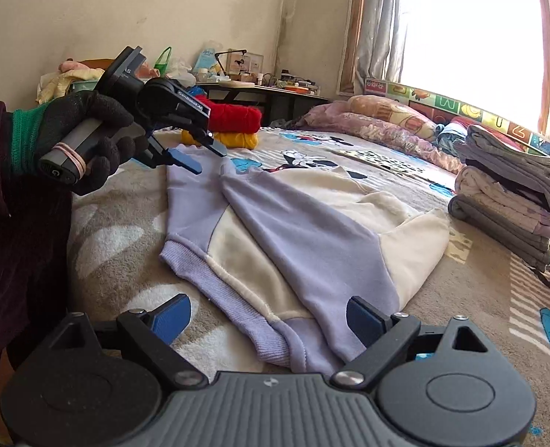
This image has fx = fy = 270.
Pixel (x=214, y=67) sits one thousand six hundred seventy-six millimetres from the camera.
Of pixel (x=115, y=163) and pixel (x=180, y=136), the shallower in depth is pixel (x=115, y=163).
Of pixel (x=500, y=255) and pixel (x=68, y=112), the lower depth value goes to pixel (x=68, y=112).
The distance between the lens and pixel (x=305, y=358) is one hundred fifty millimetres.
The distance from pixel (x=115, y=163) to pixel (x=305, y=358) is two hundred thirty-seven millimetres.
